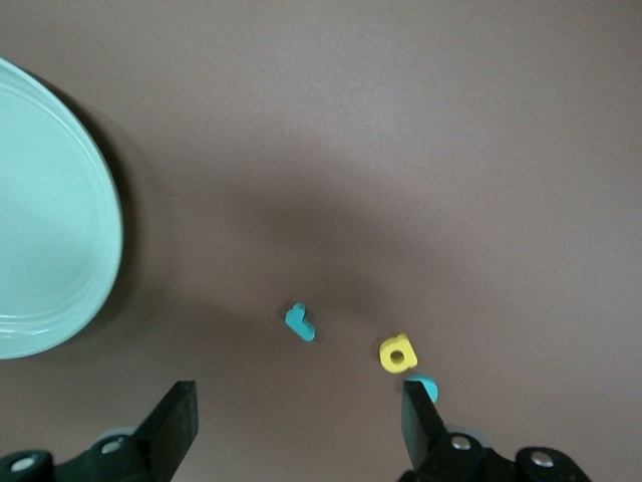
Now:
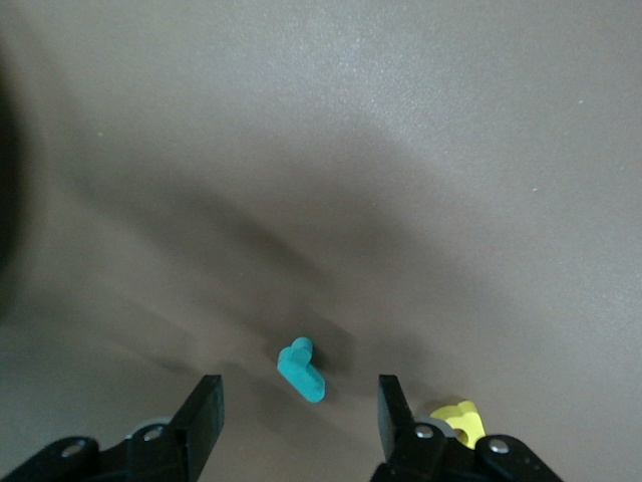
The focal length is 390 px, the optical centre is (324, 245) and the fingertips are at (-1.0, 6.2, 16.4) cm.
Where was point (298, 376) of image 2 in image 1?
[297, 325]
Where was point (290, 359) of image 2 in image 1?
[292, 317]
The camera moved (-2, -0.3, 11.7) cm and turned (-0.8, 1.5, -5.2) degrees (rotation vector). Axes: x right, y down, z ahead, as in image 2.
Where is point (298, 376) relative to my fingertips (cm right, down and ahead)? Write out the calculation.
In image 1: (297, 325)
Lens distortion: small
Corrected for the turn = (297, 325) rotated by (0.8, -1.5, 5.2) degrees = (280, 316)
Parallax in y = 316 - 376 = -60 px
Pixels from centre = 316 - 245 = 71 px
Depth = (focal length * move down - pixels from centre * move ahead) / parallax = (390 * (-0.3) - 71 * 11.7) / (-60) = (-117 - 830.7) / (-60) = -947.7 / (-60) = 15.8 cm
Right of the camera = (x - centre x) * depth / focal length = (298 - 324) * 15.8 / 390 = -1.1 cm
Down from the camera = (y - centre y) * depth / focal length = (376 - 245) * 15.8 / 390 = 5.3 cm
From the fingertips = (right, down, depth) - fingertips = (-1.1, 5.3, 15.8) - (-1.0, 6.2, 16.4) = (-0.1, -0.9, -0.6) cm
Between the fingers? yes
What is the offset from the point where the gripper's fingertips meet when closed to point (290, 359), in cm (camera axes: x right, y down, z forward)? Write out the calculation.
In image 1: (292, 317)
Lens distortion: small
Corrected for the turn = (292, 317) rotated by (0.8, -1.5, 5.2) degrees = (276, 308)
Parallax in y = 308 - 359 = -51 px
Pixels from centre = 308 - 245 = 63 px
Depth = (focal length * move down - pixels from centre * move ahead) / parallax = (390 * (-0.3) - 63 * 11.7) / (-51) = (-117 - 737.1) / (-51) = -854.1 / (-51) = 16.7 cm
Right of the camera = (x - centre x) * depth / focal length = (290 - 324) * 16.7 / 390 = -1.5 cm
Down from the camera = (y - centre y) * depth / focal length = (359 - 245) * 16.7 / 390 = 4.9 cm
From the fingertips = (right, down, depth) - fingertips = (-1.5, 4.9, 16.7) - (-1.0, 6.2, 16.4) = (-0.5, -1.3, 0.3) cm
Between the fingers? maybe
